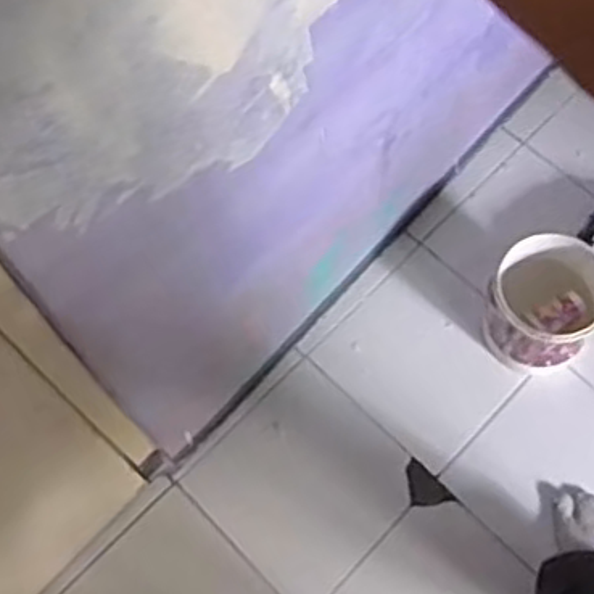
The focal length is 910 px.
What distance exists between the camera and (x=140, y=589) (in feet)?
4.874

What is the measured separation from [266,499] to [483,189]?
0.698 meters

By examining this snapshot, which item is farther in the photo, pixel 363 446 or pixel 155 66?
pixel 363 446

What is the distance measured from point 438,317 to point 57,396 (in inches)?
31.13

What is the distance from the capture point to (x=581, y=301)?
5.048ft

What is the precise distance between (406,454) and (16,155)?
103.0 cm

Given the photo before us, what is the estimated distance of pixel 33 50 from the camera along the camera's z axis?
622 millimetres

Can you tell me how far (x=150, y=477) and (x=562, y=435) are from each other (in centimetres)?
71.4

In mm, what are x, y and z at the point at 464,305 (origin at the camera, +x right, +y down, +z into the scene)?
(302, 14, 1644)

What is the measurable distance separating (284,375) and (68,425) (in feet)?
1.786

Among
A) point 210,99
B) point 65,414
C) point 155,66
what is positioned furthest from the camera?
point 65,414

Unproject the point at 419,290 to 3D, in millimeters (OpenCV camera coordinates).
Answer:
(221, -13, 1648)

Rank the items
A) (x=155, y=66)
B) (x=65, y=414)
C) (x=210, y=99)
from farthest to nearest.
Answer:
(x=65, y=414) → (x=210, y=99) → (x=155, y=66)

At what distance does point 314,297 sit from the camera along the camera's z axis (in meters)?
1.496

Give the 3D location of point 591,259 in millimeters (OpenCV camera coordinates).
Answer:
(489, -62, 1502)

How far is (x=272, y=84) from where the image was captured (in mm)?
924

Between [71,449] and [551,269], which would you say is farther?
[551,269]

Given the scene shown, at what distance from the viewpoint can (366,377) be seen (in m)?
1.646

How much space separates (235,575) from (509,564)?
0.435 metres

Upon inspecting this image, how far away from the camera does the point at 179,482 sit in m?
1.547

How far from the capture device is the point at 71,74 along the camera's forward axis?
26.39 inches

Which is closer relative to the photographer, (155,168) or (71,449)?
(155,168)

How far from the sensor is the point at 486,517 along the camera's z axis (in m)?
1.508
